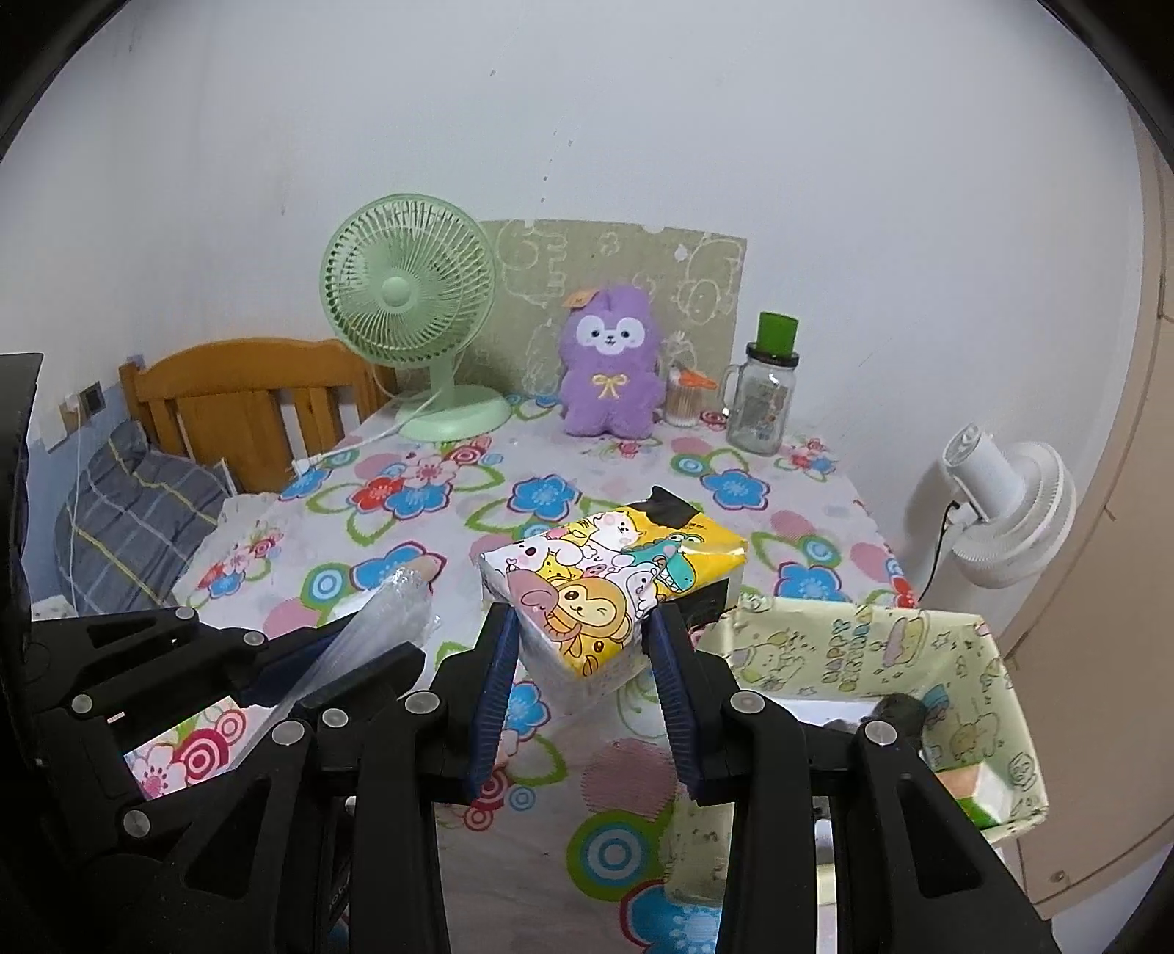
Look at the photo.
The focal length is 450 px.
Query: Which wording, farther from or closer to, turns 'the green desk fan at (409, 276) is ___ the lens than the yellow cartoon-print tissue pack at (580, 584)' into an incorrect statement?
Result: closer to
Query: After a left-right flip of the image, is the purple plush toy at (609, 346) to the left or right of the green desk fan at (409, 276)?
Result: left
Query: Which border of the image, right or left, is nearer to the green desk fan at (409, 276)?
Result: left
